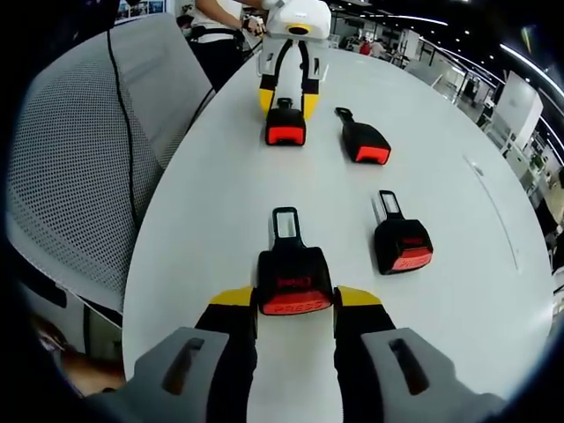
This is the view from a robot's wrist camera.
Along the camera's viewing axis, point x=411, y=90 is 21.9 in out.
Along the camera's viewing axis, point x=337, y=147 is 9.9 in out.
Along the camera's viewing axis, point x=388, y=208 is 7.3 in out.
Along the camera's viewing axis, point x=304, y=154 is 9.4 in out.
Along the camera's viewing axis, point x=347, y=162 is 9.3 in out.
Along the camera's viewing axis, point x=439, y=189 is 8.9 in out.
